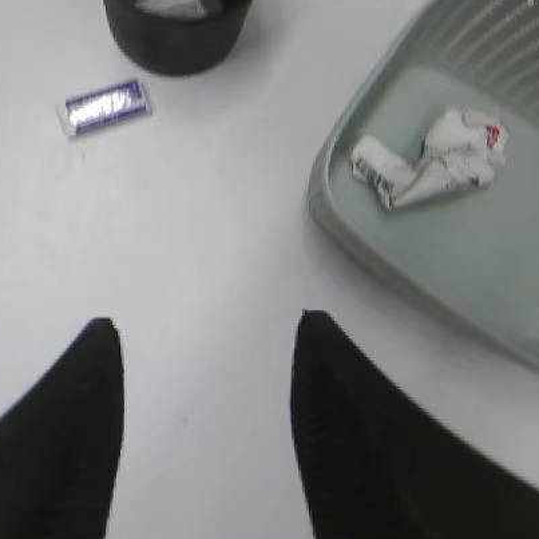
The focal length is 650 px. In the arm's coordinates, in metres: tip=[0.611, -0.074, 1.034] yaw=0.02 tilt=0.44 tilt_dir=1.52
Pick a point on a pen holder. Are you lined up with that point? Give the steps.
Pen holder: at (178, 46)
Going straight down, the gripper lands at: (187, 280)
Offset right in the picture ≈ -0.005 m
Offset up in the picture ≈ 0.121 m
Picture right, in the arm's axes = (cos(yaw), sin(yaw)) = (cos(0.02), sin(0.02)) = (1.000, 0.020)
Picture up, in the arm's axes = (-sin(yaw), cos(yaw)) = (-0.020, 1.000)
Move = offset right × picture right + offset up × picture up = -0.005 × (1.000, 0.020) + 0.121 × (-0.020, 1.000) = (-0.007, 0.121) m
Target = tip + move = (0.611, -0.074) + (-0.007, 0.121) = (0.604, 0.047) m
Distance to move = √((-0.007)² + 0.121²) = 0.121 m
Lined up (within 0.02 m)? 0.121 ≥ 0.02, so no
